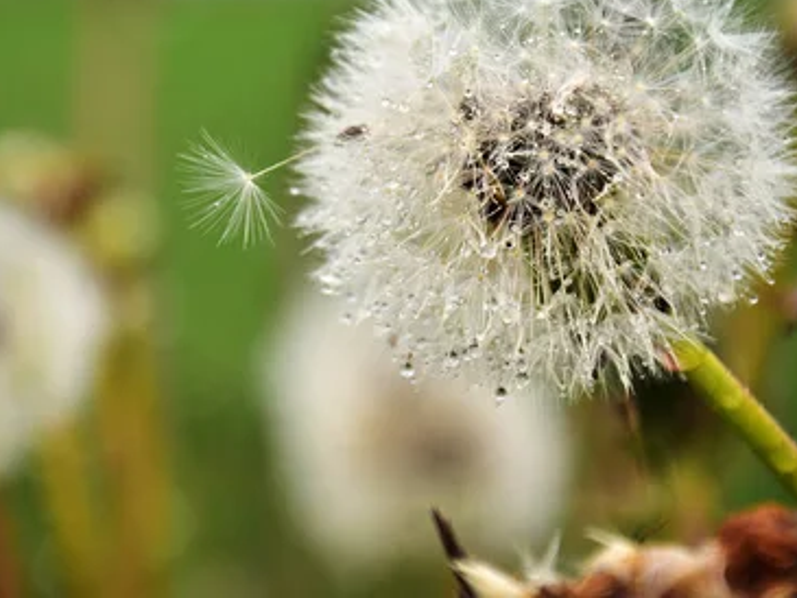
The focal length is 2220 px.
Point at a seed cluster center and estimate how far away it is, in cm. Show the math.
Location: (542, 156)
Endpoints: (457, 180), (629, 134)
Size in the image = √((629 - 457)² + (180 - 134)²) = 178 px
Real size ≈ 1.5 cm
Distance = focal length · real size / size in the image = 2220 · 1.5 / 178 = 18.7 cm
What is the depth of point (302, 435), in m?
0.390
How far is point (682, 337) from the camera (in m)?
0.166
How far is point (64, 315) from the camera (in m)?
0.294
